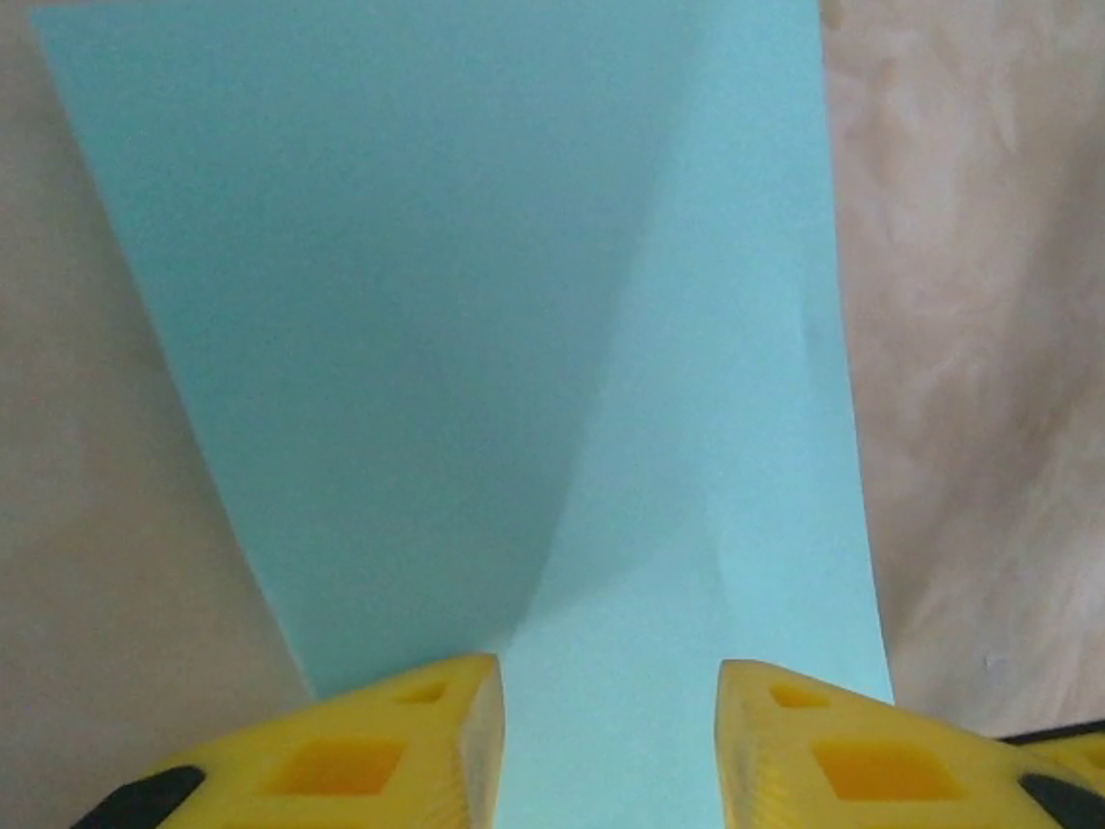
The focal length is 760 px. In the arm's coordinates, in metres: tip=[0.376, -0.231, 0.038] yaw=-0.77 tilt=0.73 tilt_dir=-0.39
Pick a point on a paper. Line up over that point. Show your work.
Paper: pixel (485, 297)
Spot straight below the gripper: (523, 637)
Error right in the picture ≈ -0.005 m
Error up in the picture ≈ 0.048 m
Picture right, in the arm's axes = (cos(yaw), sin(yaw)) = (cos(-0.77), sin(-0.77)) = (0.718, -0.696)
Picture up, in the arm's axes = (-sin(yaw), cos(yaw)) = (0.696, 0.718)
Move = error right × picture right + error up × picture up = -0.005 × (0.718, -0.696) + 0.048 × (0.696, 0.718) = (0.030, 0.038) m
Target = tip + move = (0.376, -0.231) + (0.030, 0.038) = (0.406, -0.193) m
Length of the move = √(0.030² + 0.038²) = 0.048 m
Already lined up (within 0.02 m)? 0.048 ≥ 0.02, so no
